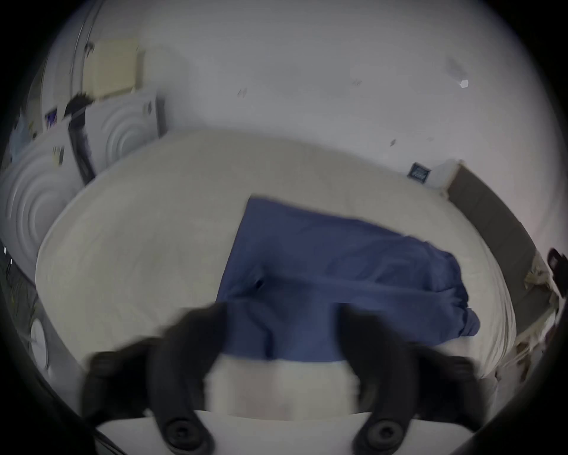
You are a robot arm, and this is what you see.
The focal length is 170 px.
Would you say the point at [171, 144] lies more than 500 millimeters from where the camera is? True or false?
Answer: true
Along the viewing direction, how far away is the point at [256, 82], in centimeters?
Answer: about 72.0 centimeters
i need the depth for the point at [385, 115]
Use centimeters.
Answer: about 73.9 centimeters
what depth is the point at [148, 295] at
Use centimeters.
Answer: about 19.7 centimeters
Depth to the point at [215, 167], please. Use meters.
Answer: about 0.483 meters
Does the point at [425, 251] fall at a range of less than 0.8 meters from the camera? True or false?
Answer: true
